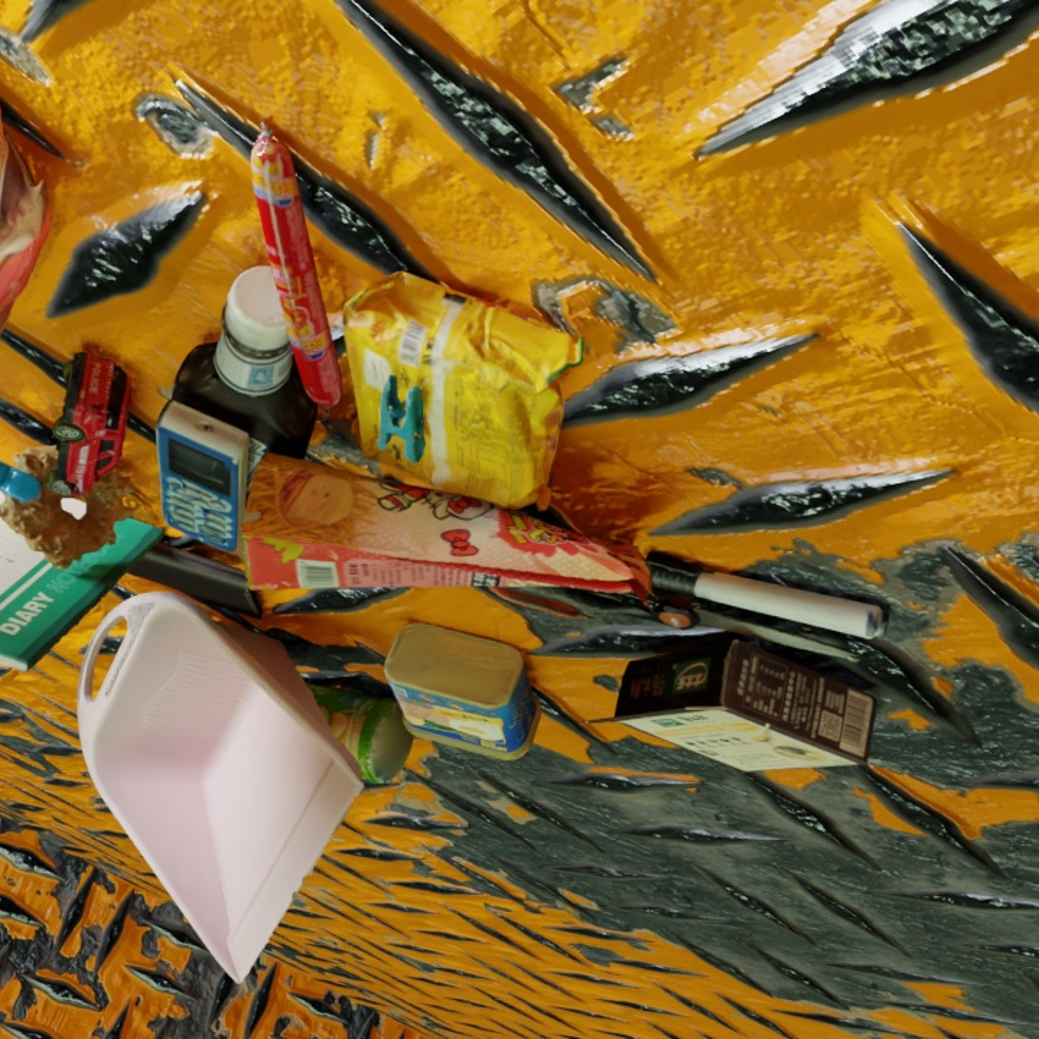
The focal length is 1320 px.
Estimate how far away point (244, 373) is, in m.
0.688
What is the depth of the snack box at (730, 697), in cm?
79.1
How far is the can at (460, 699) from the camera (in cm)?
95.4
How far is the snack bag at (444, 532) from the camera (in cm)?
69.0
